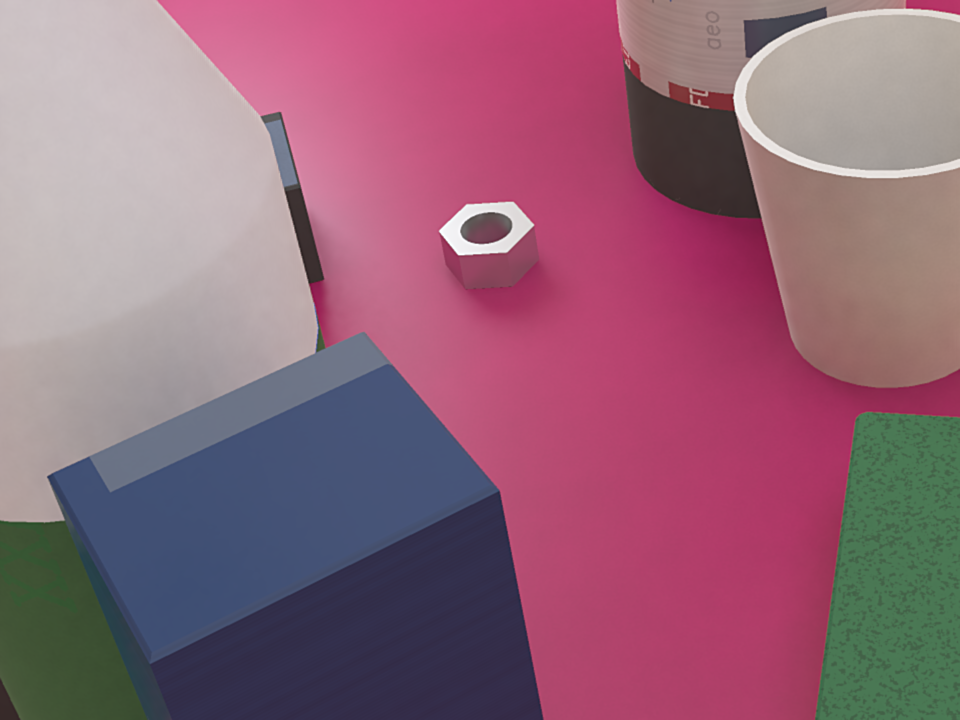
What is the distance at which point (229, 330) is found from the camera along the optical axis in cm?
28.3

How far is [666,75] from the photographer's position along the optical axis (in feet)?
1.81

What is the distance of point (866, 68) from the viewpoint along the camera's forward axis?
1.667 ft

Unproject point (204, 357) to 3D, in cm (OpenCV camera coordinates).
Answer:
(-4.2, 0.0, 28.1)

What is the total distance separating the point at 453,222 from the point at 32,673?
0.899ft

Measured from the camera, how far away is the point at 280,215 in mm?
294

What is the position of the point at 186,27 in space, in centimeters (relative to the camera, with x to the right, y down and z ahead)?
(-11.4, -12.9, 71.3)

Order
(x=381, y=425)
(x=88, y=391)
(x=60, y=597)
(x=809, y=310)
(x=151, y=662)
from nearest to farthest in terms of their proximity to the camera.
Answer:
(x=151, y=662), (x=381, y=425), (x=88, y=391), (x=60, y=597), (x=809, y=310)

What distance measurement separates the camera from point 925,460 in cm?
43.2

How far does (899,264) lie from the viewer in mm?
466

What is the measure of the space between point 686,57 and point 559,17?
5.78 inches

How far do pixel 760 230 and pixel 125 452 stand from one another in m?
0.35

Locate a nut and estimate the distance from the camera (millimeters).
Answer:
[489,245], 556 millimeters

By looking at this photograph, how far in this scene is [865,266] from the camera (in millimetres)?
469

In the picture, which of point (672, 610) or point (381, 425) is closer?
point (381, 425)

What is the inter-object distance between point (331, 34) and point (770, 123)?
0.24m

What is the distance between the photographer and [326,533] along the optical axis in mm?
226

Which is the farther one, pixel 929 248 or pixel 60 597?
pixel 929 248
